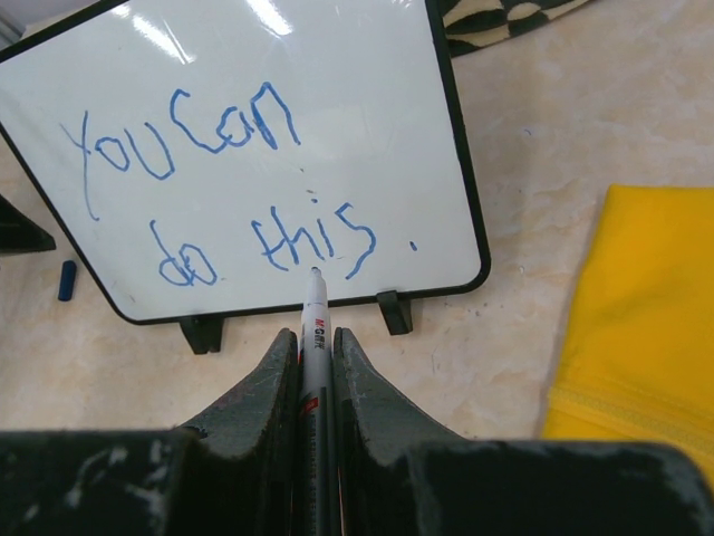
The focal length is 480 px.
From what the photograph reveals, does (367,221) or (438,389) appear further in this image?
(438,389)

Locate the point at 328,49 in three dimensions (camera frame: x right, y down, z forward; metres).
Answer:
(-0.014, -0.106, 0.235)

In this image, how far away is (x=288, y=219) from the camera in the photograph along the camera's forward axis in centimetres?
29.3

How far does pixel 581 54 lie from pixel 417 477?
0.407m

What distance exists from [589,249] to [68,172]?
1.113 feet

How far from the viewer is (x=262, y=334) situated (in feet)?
1.196

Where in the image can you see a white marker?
(315,302)

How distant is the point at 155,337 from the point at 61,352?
4.44 inches

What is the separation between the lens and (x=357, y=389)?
0.093 meters

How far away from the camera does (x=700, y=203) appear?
26.4 cm

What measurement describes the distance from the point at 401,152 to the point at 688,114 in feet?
0.663

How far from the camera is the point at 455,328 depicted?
0.314m

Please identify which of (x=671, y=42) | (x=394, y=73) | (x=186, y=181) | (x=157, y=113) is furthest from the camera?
(x=671, y=42)

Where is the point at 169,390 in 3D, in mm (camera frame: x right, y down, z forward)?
(-150, 97, 376)

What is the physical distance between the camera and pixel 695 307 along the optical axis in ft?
0.792

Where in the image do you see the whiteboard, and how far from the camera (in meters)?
(385,145), 0.254 meters

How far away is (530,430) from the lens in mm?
276

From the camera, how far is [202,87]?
10.30 inches

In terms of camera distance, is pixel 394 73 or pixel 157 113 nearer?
pixel 394 73
